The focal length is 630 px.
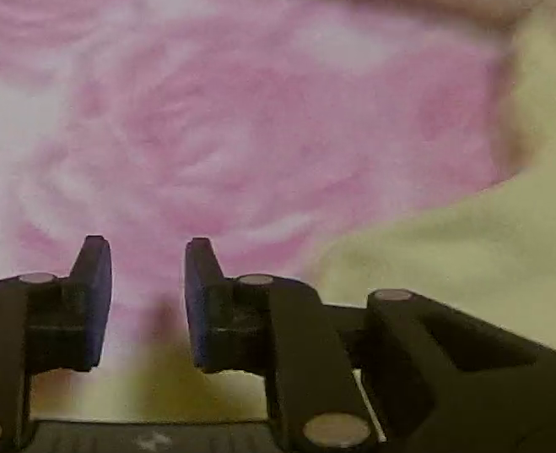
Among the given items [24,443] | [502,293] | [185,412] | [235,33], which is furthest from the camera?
[235,33]

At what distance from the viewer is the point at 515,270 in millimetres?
214

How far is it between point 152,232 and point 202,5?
106 millimetres

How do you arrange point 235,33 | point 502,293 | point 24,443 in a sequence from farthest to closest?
point 235,33 → point 502,293 → point 24,443

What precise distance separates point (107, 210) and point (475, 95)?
170 millimetres

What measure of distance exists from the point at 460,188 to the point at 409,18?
3.59 inches

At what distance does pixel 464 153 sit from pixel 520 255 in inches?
2.05

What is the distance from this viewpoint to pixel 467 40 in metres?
0.28

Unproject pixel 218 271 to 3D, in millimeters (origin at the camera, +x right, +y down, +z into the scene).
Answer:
(-11, 9, 121)

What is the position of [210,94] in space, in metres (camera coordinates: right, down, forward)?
(-0.024, -0.048, 0.223)

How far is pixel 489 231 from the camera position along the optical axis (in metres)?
0.21

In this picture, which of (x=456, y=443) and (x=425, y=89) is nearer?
(x=456, y=443)

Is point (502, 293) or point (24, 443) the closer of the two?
point (24, 443)

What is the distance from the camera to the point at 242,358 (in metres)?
0.10

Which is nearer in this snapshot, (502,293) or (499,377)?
(499,377)

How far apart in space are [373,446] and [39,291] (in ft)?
0.20

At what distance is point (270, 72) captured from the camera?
9.31 inches

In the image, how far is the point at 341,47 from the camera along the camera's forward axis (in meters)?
0.26

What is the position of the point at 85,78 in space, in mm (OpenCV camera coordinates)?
(-67, -52, 209)

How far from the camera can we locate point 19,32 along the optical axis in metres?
0.21

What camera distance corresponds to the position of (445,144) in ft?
0.81

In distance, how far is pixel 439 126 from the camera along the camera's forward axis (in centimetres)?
25.1

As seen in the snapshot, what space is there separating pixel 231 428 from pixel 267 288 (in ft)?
0.13
